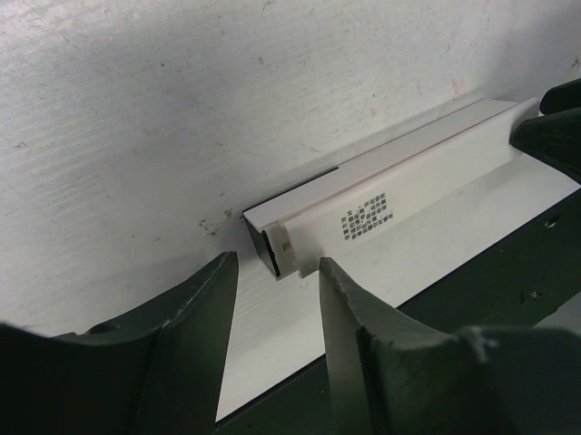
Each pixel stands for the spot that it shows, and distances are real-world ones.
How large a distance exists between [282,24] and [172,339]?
121 mm

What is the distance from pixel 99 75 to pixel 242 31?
5.3 centimetres

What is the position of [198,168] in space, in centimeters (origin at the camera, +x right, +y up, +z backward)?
(-3.6, 2.2, -14.4)

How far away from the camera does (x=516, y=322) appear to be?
325mm

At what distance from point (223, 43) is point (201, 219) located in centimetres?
7.0

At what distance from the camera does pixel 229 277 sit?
0.13 m

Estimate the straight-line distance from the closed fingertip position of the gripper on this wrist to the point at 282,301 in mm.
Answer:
49

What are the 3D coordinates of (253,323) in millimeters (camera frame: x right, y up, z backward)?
(-18, -54, -189)

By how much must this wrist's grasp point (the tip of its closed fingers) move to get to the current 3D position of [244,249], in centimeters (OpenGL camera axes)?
(-1.6, 0.4, -1.9)

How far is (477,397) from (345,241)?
124 millimetres

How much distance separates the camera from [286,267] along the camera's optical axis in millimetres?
149

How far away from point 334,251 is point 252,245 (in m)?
0.04

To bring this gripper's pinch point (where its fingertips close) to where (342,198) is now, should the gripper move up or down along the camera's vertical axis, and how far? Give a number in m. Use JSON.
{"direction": "up", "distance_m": 0.027}

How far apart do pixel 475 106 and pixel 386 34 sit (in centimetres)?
6.7

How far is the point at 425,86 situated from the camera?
17.7cm

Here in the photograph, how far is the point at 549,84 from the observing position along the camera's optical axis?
0.22m

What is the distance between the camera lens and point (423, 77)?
17.5 centimetres

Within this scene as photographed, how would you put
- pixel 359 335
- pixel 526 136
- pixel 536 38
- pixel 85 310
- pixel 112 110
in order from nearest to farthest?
pixel 359 335
pixel 112 110
pixel 85 310
pixel 526 136
pixel 536 38

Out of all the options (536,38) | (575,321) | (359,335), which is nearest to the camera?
(359,335)

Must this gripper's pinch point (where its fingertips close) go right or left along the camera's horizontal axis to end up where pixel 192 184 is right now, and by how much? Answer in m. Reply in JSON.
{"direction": "left", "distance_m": 0.034}

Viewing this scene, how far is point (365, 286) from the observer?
0.707 ft

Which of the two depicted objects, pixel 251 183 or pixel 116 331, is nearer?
pixel 116 331

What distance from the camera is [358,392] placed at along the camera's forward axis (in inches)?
2.50

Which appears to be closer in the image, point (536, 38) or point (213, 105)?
point (213, 105)

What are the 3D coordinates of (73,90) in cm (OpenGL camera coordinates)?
(-7.1, 4.3, -11.6)

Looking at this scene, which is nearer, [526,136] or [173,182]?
[173,182]

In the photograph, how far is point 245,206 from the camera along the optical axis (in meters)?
0.16
